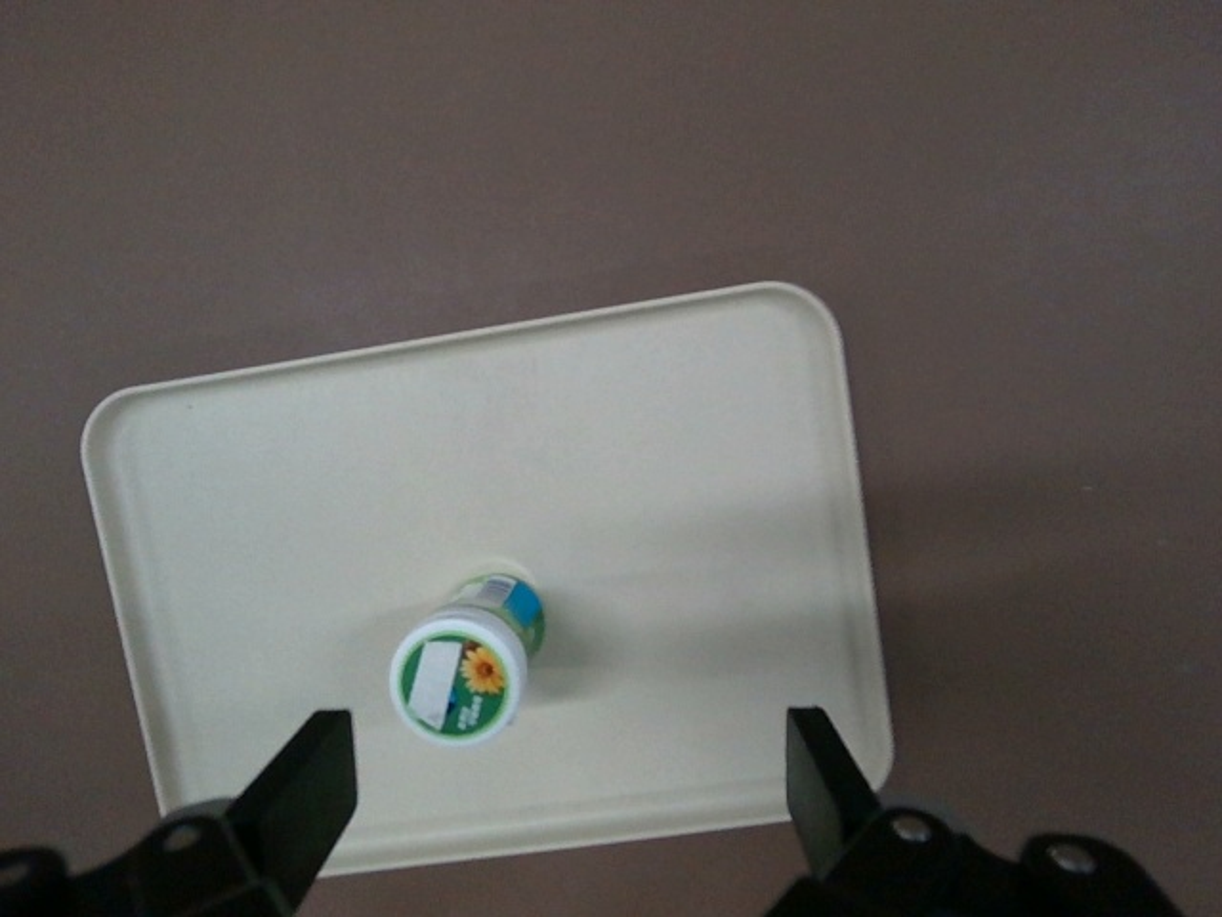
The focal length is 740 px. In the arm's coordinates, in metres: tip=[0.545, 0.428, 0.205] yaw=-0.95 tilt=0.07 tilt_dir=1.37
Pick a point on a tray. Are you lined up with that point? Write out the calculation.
Tray: at (646, 459)
Spot straight below the gripper: (624, 533)
Error right in the image ≈ 0.012 m
Error up in the image ≈ 0.037 m
Image right, in the arm's axes = (cos(yaw), sin(yaw)) = (cos(-0.95), sin(-0.95)) = (0.582, -0.813)
Image up, in the arm's axes = (-sin(yaw), cos(yaw)) = (0.813, 0.582)
Move = error right · image right + error up · image up = 0.012 · (0.582, -0.813) + 0.037 · (0.813, 0.582) = (0.037, 0.012) m
New position = tip + move = (0.545, 0.428) + (0.037, 0.012) = (0.582, 0.440) m
Length of the move = √(0.037² + 0.012²) = 0.039 m
Lined up (within 0.02 m)? 0.039 ≥ 0.02, so no
